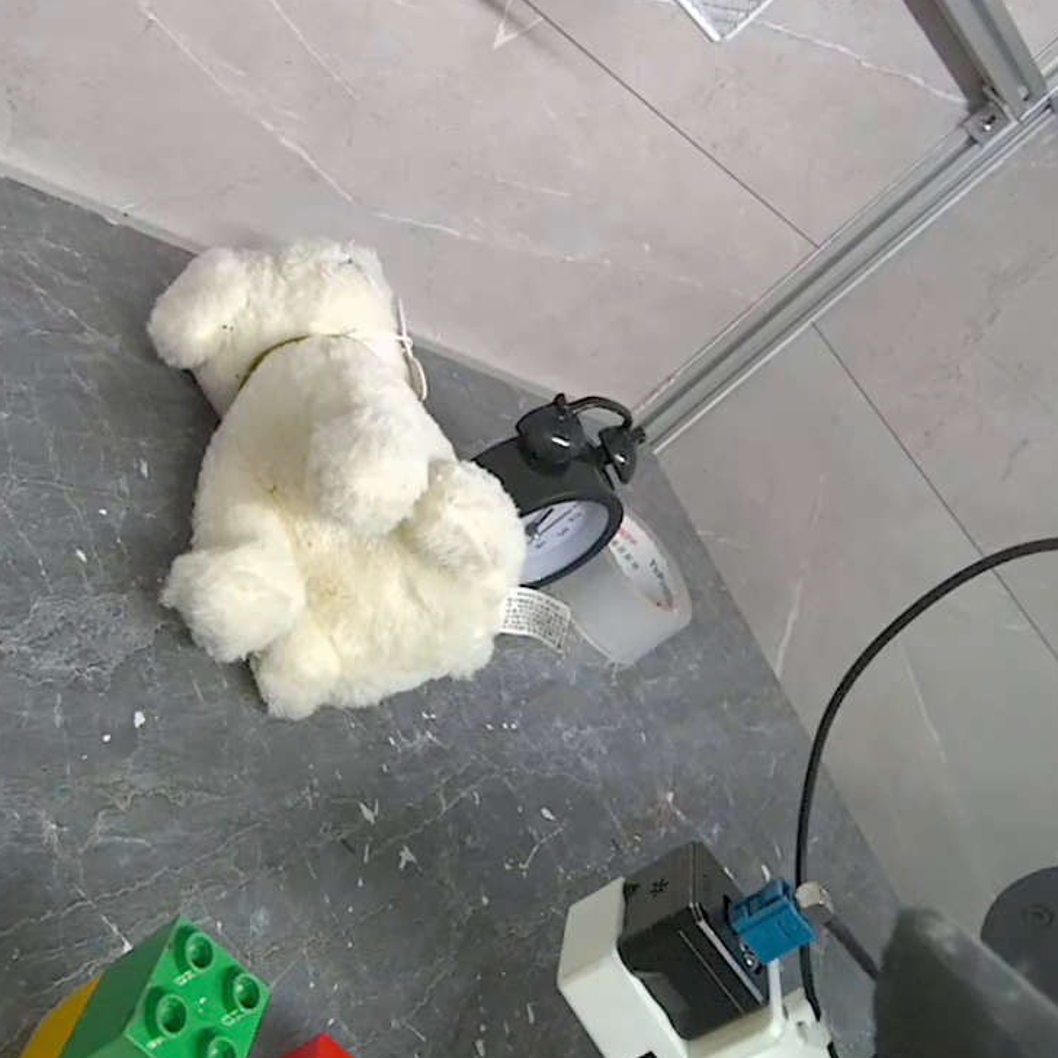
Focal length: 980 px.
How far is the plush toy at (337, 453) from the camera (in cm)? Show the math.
Physical size ≈ 21.2 cm
Opposite edges: (326, 243), (351, 705)
Size in the image = √((351 - 326)² + (705 - 243)²) = 463 px
Distance from the camera = focal length × physical size / size in the image = 980 × 21.2 / 463 = 44.9 cm
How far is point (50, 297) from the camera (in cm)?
49.0
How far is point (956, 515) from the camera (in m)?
0.82
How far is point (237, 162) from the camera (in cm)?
61.4
